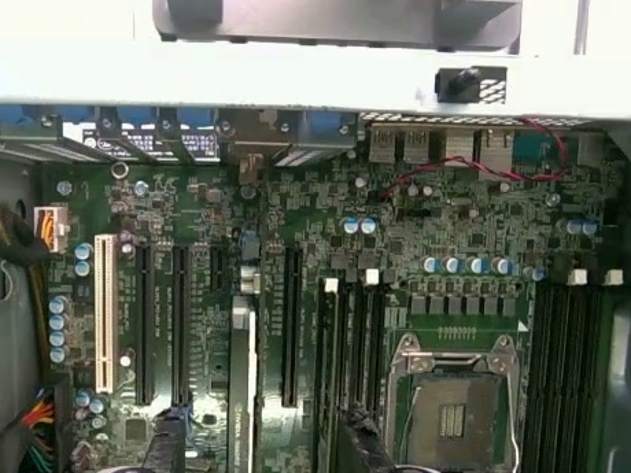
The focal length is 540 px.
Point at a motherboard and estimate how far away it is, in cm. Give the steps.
Position in the image: (312, 291)
Endpoints: (52, 365), (531, 344)
Span in pixels = √((531 − 52)² + (365 − 344)²) = 479 px
Actual span ≈ 27.3 cm
Depth = focal length × actual span / span in pixels = 540 × 27.3 / 479 = 30.8 cm
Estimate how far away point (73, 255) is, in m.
0.296
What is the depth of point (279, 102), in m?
0.145
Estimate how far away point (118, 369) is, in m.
0.302
